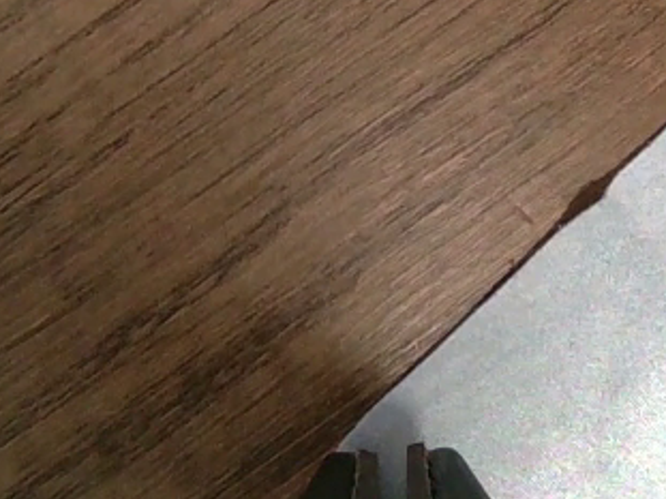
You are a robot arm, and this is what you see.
> what depth is the point at (626,303) at
(Unit: millimetres) No need to be exact.
101
> Estimate the real-world distance between the point at (624,457) and the point at (626,303). (Unit: millimetres) No need to be exact.
20
> What is the depth value of the point at (347,58)? (Unit: millimetres) No need to be exact.
90
> How long would a straight line from the point at (347,58) to the point at (58,24) be? (Unit: millimetres) No need to be exact.
30
> Determine whether the point at (58,24) is positioned at a distance of less than 50 mm from the camera.
nope
